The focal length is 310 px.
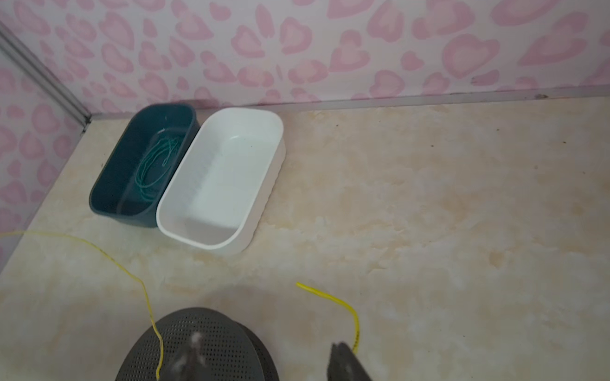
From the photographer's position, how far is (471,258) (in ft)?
1.392

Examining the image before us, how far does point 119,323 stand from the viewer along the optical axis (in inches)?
18.27

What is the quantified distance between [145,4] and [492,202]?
61.8cm

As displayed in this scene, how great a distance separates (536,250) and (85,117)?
3.239 feet

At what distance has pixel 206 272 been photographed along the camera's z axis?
48.0 cm

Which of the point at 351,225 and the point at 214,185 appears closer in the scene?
the point at 351,225

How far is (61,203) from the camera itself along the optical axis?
623 millimetres

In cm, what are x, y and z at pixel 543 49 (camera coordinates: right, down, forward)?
(33.2, -18.9, 49.4)

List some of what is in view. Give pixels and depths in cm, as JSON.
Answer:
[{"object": "spool", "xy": [233, 367], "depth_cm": 34.4}]

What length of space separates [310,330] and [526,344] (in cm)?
23.2

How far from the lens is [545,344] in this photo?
0.372 m

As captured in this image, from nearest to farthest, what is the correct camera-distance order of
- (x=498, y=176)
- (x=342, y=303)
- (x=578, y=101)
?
(x=342, y=303)
(x=498, y=176)
(x=578, y=101)

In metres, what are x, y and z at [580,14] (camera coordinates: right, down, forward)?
(0.345, -0.212, 0.451)

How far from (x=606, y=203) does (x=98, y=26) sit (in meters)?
0.835

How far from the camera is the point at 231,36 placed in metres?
0.539

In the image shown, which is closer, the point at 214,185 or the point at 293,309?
the point at 293,309

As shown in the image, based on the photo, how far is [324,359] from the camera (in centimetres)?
39.5

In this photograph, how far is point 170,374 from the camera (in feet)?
0.248
